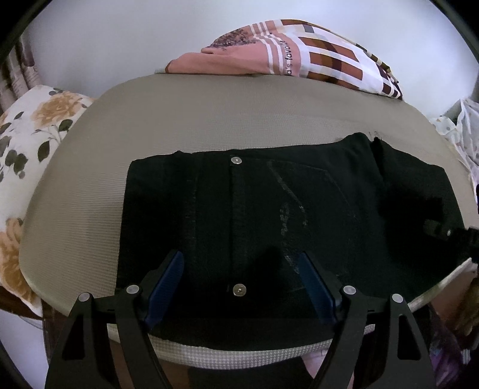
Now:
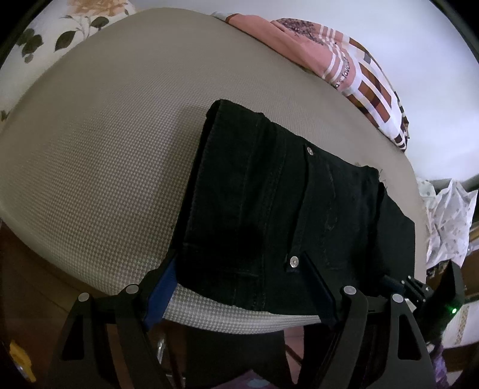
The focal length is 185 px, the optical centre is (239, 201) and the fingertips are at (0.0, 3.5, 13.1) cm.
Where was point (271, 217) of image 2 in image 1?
[201, 247]
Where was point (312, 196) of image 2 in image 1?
[249, 208]
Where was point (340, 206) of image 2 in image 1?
[308, 201]
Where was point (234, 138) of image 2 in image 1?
[143, 190]
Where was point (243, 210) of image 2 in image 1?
[166, 250]
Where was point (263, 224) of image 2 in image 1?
[191, 258]
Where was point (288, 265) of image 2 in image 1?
[233, 295]
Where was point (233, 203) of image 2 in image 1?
[155, 247]
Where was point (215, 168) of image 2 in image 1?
[132, 221]
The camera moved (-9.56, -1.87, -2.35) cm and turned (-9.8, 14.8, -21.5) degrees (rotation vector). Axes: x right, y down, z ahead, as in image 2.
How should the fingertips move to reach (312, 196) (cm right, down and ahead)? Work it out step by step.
In image 1: (249, 208)
Lens distortion: small
Corrected for the turn = (249, 208) rotated by (9.8, -14.8, 21.5) degrees = (204, 171)
Disparity in x = 204 - 312 = -108 px
Pixels from centre = 204 - 239 = -35 px
Depth = (focal length * move right - pixels from centre * move ahead) / disparity = (185 * (-9.56) - (-35) * (-2.35)) / (-108) = (-1768.6 - 82.25) / (-108) = -1850.85 / (-108) = 17.1 cm
Right of the camera ≈ 7.2 cm
Down from the camera ≈ -0.5 cm
Offset = (right, down, depth) - fingertips = (7.2, -0.5, 17.1) - (0.0, 3.5, 13.1) = (7.2, -4.0, 4.0) cm
Is that point where the fingertips would close? no
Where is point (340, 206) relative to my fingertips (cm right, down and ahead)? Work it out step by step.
In image 1: (308, 201)
Lens distortion: too large to triangulate
Depth ≈ 19.3 cm
Right of the camera ≈ 11.8 cm
Down from the camera ≈ 0.6 cm
Offset = (right, down, depth) - fingertips = (11.8, 0.6, 19.3) - (0.0, 3.5, 13.1) = (11.8, -2.9, 6.2) cm
Is that point where the fingertips would close? no
